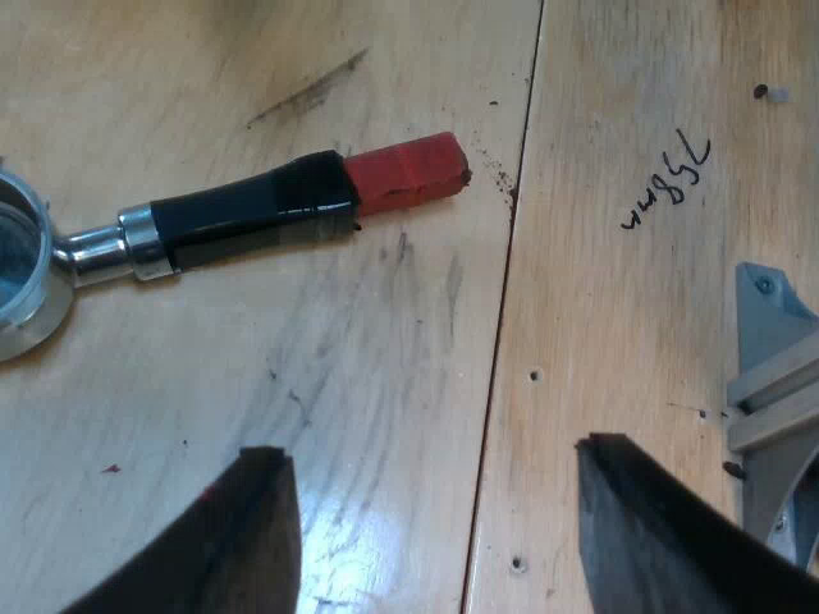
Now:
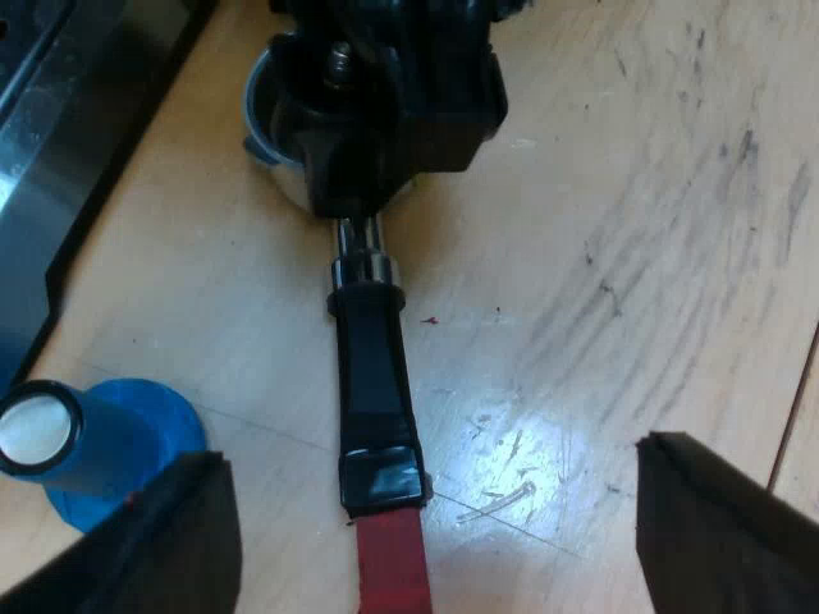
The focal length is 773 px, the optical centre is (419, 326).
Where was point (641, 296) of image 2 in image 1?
[328, 401]
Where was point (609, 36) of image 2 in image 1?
[264, 158]
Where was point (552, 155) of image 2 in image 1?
[222, 278]
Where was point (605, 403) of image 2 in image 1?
[307, 515]
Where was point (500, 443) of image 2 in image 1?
hidden
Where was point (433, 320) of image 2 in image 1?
[114, 468]
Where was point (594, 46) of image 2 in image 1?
[250, 169]
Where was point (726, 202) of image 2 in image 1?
[392, 300]
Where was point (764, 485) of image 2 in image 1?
[463, 561]
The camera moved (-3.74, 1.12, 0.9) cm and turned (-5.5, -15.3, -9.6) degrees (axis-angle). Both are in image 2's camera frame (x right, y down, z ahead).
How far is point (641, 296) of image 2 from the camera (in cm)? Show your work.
In image 1: (328, 401)
Lens distortion: small
Corrected for the turn = (328, 401) rotated by (5.5, 15.3, 9.6) degrees = (530, 328)
Parallax in x = 530 - 641 = -111 px
Pixels from centre = 530 - 419 = 111 px
Depth = (focal length * move right - pixels from centre * move ahead) / parallax = (773 * (-3.74) - 111 * 0.9) / (-111) = (-2891.02 - 99.9) / (-111) = -2990.92 / (-111) = 26.9 cm
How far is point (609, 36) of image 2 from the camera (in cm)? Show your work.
In image 1: (264, 158)
Lens distortion: small
Corrected for the turn = (264, 158) rotated by (5.5, 15.3, 9.6) degrees = (507, 74)
Parallax in x = 507 - 609 = -102 px
Pixels from centre = 507 - 419 = 88 px
Depth = (focal length * move right - pixels from centre * move ahead) / parallax = (773 * (-3.74) - 88 * 0.9) / (-102) = (-2891.02 - 79.2) / (-102) = -2970.22 / (-102) = 29.1 cm
